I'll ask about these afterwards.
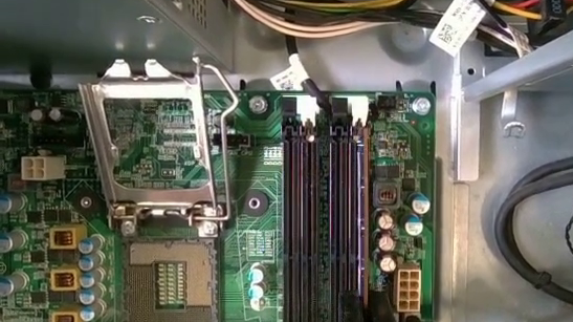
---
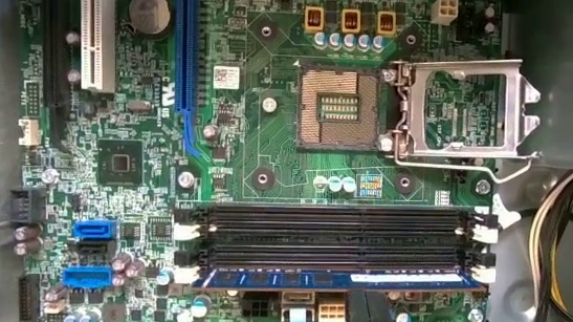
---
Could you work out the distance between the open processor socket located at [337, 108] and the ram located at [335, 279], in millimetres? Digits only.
87
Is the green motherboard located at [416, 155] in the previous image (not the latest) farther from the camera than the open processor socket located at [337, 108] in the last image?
No
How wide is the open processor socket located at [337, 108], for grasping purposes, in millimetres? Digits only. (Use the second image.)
40
